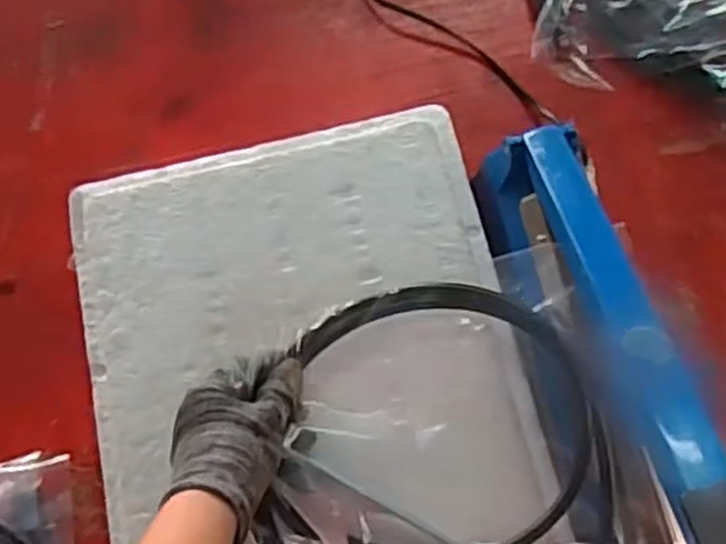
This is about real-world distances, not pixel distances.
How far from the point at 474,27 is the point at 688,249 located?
25.1 cm

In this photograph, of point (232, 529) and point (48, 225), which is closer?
point (232, 529)

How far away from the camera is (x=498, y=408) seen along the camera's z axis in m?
0.546

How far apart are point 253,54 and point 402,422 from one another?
34.2 cm

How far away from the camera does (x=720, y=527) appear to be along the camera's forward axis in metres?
0.371

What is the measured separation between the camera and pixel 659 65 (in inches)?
26.21

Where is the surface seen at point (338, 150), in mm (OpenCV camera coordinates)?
(-17, -89, 608)

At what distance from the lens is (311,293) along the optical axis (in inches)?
22.58

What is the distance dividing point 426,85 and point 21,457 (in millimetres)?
414

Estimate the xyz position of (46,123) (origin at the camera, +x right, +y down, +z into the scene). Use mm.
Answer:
(-256, -121, 689)

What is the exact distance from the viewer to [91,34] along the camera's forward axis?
28.05 inches

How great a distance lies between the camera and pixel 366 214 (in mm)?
585

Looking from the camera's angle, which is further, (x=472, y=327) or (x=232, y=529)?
(x=472, y=327)

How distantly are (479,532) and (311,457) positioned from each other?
0.115 meters

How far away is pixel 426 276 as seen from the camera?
1.873 ft

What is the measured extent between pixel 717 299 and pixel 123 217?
0.441 m

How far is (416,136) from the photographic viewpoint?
0.606 meters

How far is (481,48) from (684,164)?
18.9 cm

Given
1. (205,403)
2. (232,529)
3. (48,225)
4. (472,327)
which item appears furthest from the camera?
(48,225)

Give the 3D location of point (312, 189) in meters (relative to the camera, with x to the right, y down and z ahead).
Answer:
(-0.035, -0.059, 0.596)

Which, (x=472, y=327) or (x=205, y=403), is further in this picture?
(x=472, y=327)

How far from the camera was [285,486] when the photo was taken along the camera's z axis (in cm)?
50.6

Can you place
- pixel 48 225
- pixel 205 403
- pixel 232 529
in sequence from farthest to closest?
pixel 48 225
pixel 205 403
pixel 232 529
